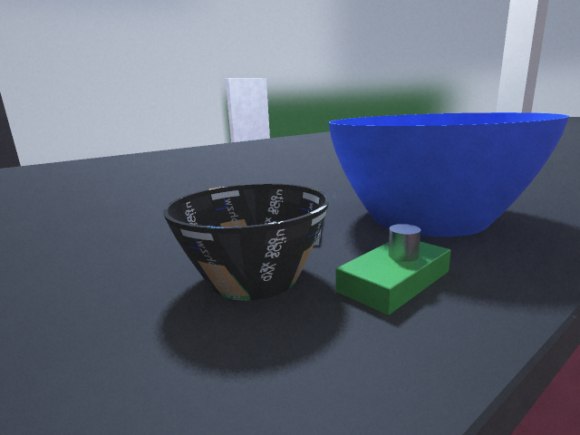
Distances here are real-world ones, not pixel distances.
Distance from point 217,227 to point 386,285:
0.087 metres
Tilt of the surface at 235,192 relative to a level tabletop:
75 deg
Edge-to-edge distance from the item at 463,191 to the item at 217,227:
0.051 metres
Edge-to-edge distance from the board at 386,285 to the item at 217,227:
0.017 metres
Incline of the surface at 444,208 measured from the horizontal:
61 deg
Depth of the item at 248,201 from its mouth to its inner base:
0.045 metres
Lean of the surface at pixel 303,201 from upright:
18 deg
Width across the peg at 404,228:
0.017 metres
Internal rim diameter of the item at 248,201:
0.090 metres
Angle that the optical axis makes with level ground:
18 deg
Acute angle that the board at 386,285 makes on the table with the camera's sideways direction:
42 deg
